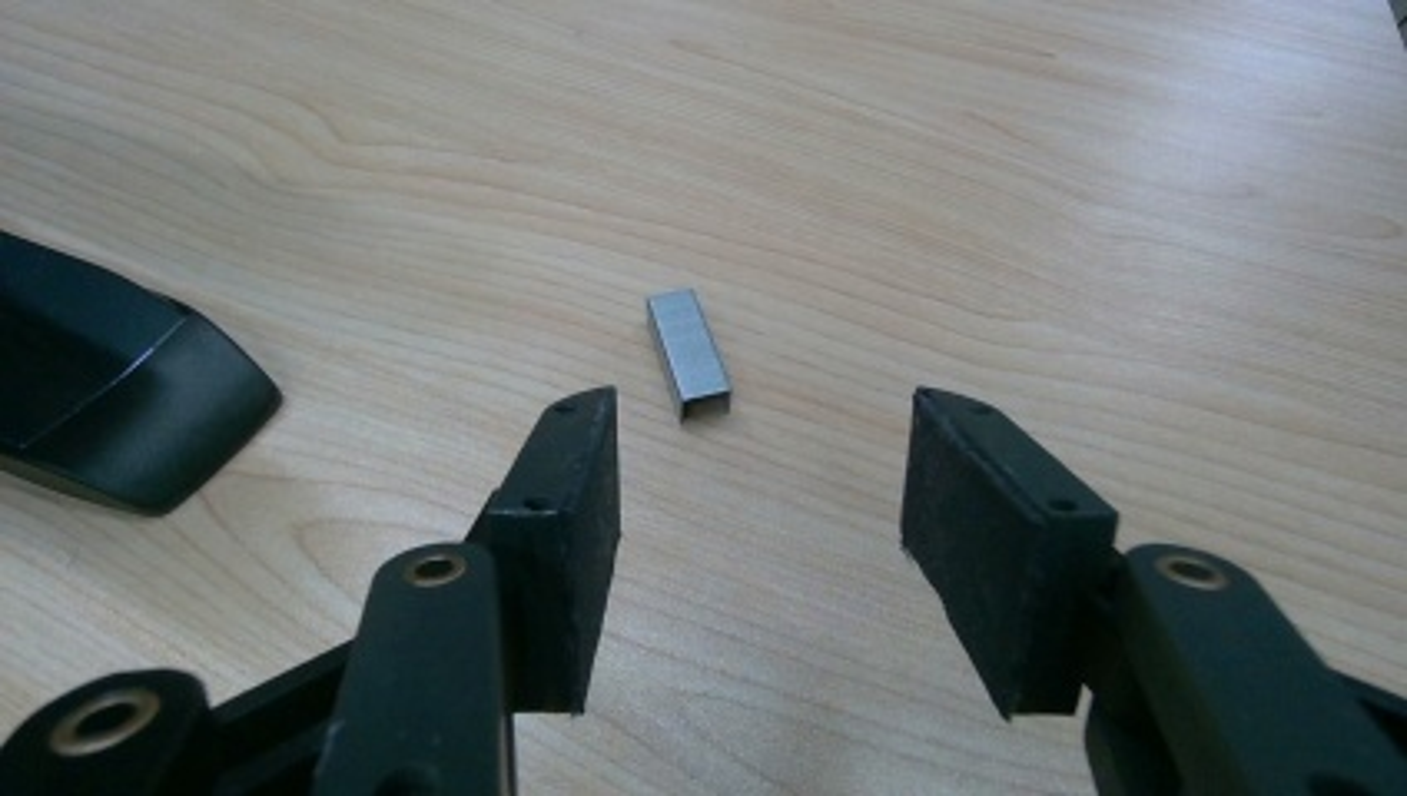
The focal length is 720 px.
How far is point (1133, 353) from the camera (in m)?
0.195
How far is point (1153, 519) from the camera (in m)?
0.166
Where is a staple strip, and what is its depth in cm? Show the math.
Pixel: (688, 353)
Edge pixels: (663, 361), (714, 344)
Size in the image = √((714 - 663)² + (361 - 344)²) = 54 px
Actual size ≈ 1.3 cm
Distance = focal length · actual size / size in the image = 720 · 1.3 / 54 = 17.3 cm
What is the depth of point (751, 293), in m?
0.203
